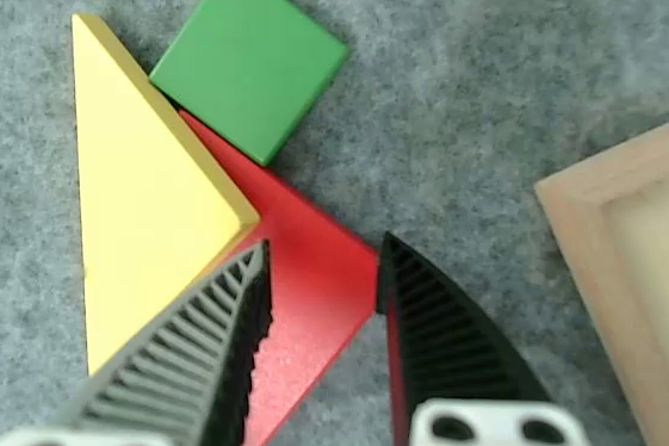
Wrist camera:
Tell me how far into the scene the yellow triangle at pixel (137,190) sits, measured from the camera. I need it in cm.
Roughly 12.9 centimetres.

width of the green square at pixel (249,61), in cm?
I'd put it at 3.6 centimetres.

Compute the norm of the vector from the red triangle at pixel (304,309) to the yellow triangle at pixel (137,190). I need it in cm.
Around 5.0 centimetres.

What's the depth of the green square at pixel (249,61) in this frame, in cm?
About 12.8 centimetres from the camera.

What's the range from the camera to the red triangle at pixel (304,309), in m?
It's 0.133 metres away.

